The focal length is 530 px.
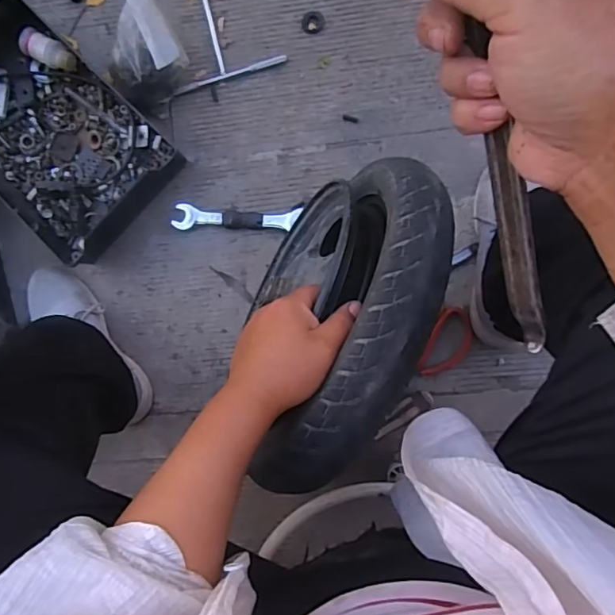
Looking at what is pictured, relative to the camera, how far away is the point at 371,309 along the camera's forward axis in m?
0.390

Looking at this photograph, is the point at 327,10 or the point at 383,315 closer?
the point at 383,315

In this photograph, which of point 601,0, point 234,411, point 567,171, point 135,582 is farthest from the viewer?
point 234,411

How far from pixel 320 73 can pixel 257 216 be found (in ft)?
0.719

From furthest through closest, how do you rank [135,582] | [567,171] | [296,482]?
1. [296,482]
2. [135,582]
3. [567,171]

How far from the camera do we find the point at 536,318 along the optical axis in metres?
0.284

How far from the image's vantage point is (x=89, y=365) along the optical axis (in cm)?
62.2

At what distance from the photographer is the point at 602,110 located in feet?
0.612

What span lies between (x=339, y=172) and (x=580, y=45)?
0.561 metres

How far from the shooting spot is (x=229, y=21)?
0.726 metres

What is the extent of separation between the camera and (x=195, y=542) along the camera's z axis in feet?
1.053

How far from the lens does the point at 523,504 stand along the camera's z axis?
27.9 cm

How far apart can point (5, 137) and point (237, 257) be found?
1.261 feet

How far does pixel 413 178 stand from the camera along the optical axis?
0.447 metres

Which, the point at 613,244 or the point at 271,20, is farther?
the point at 271,20

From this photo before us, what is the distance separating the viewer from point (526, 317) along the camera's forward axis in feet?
0.946

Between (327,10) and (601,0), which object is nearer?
(601,0)

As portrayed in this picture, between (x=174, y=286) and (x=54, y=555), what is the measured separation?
49.0 centimetres

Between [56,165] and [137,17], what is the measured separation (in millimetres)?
243

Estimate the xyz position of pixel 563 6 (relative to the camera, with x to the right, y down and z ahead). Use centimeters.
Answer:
(8.7, -10.3, 18.4)

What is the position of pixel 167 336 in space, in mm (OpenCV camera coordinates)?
(-202, 41, 741)

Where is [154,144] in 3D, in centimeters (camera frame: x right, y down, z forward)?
(-21.6, -23.0, 71.5)

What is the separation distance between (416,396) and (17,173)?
0.645 metres
